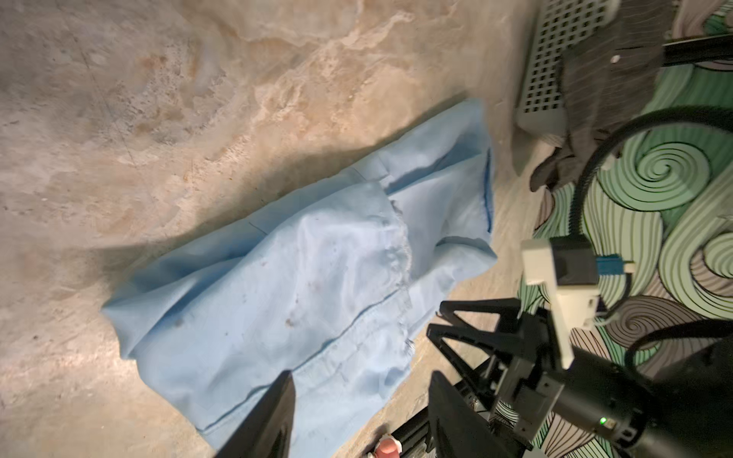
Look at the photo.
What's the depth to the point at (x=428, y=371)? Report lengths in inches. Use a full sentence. The range from the camera to the point at (x=428, y=371) is 17.5in.
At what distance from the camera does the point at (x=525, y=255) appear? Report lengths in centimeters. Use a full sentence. The depth of the point at (x=525, y=255) is 20.5cm.
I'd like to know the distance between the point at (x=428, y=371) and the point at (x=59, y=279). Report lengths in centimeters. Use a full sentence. As the crow flies, the point at (x=428, y=371) to the point at (x=59, y=279) is 46.2cm.
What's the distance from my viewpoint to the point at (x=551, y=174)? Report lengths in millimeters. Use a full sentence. The point at (x=551, y=174) appears at a camera distance of 416mm.
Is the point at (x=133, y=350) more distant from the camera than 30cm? nope
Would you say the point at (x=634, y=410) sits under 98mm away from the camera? nope
